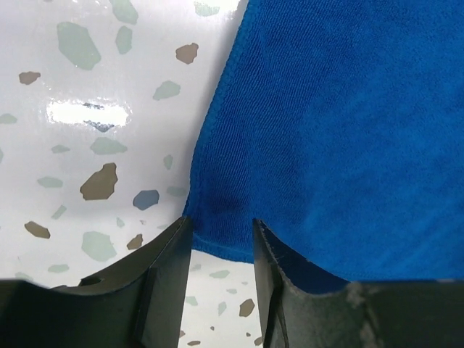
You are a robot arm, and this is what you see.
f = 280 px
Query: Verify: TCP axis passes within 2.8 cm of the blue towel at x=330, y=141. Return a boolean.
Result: false
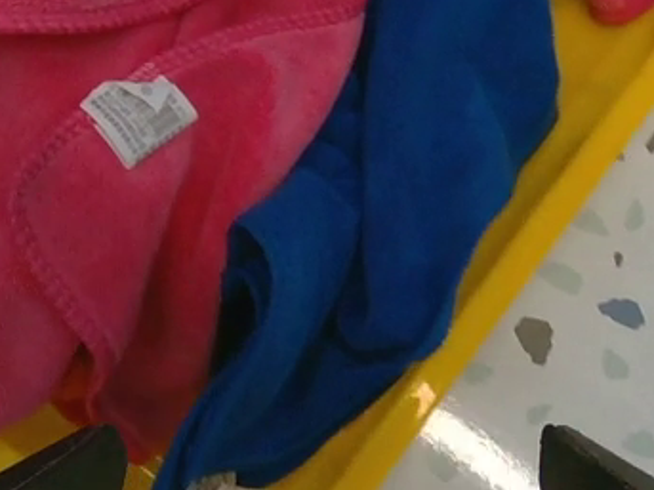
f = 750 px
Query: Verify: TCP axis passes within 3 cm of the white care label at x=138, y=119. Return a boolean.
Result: false
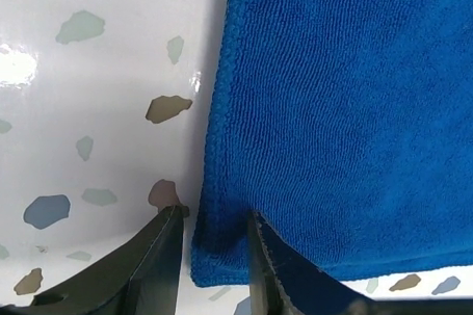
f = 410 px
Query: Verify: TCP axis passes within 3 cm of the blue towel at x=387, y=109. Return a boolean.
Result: false
